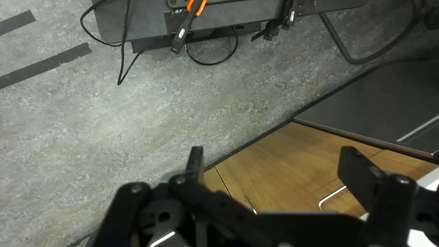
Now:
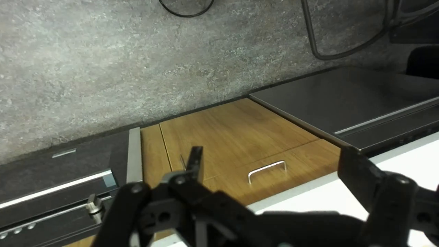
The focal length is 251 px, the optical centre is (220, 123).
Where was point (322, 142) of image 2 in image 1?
[386, 153]
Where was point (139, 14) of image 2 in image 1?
[176, 74]
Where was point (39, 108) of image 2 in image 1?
[111, 176]
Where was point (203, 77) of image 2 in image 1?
[245, 113]
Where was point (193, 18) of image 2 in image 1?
[223, 63]
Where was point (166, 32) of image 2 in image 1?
[202, 82]
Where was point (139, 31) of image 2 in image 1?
[179, 87]
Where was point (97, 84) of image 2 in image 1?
[153, 143]
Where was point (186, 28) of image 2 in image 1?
[219, 73]
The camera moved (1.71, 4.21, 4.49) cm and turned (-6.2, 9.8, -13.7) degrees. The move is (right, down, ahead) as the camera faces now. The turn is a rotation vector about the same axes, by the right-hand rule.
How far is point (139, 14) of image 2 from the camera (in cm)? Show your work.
Match in image 1: (176, 74)
Lens distortion: small
Without the rotation = (176, 74) rotated by (6.2, -9.8, 13.7) degrees = (146, 27)
Disparity in y = 27 − 14 = 13 px
Pixels from centre = 27 − 123 = -96 px
Depth = (focal length × move down − pixels from centre × move ahead) / disparity = (251 × 4.21 − (-96) × 4.49) / 13 = (1056.71 − (-431.04)) / 13 = 1487.75 / 13 = 114.4 cm
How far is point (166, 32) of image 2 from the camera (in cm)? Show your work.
Match in image 1: (202, 82)
Lens distortion: small
Without the rotation = (202, 82) rotated by (6.2, -9.8, 13.7) degrees = (171, 44)
Disparity in y = 44 − 32 = 12 px
Pixels from centre = 44 − 123 = -79 px
Depth = (focal length × move down − pixels from centre × move ahead) / disparity = (251 × 4.21 − (-79) × 4.49) / 12 = (1056.71 − (-354.71)) / 12 = 1411.42 / 12 = 117.6 cm
